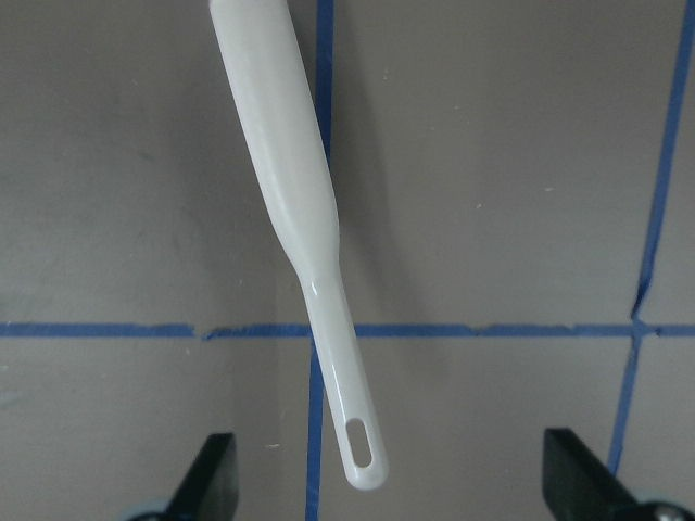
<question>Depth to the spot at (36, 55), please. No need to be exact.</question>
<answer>About 29 centimeters.</answer>
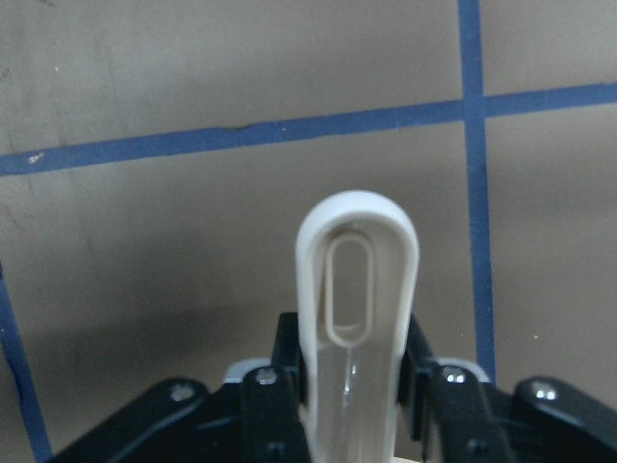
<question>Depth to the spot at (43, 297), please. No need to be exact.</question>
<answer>About 22 centimeters.</answer>
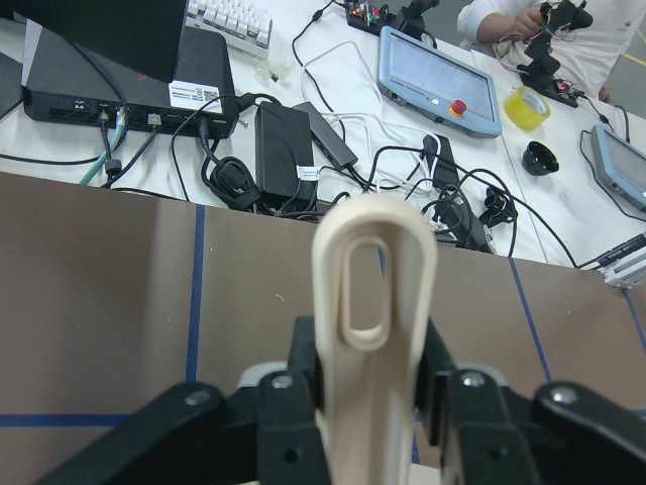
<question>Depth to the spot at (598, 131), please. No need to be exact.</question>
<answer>About 147 centimeters.</answer>
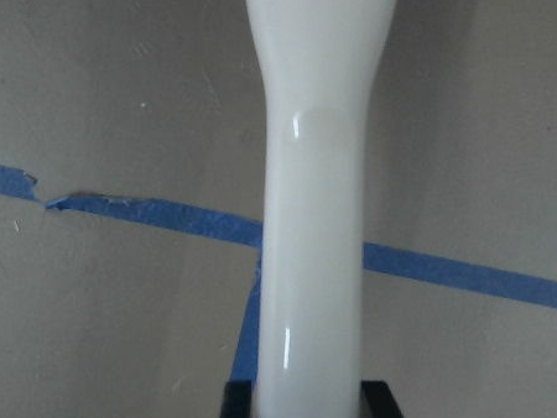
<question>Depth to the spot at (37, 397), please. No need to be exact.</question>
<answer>About 21 centimeters.</answer>
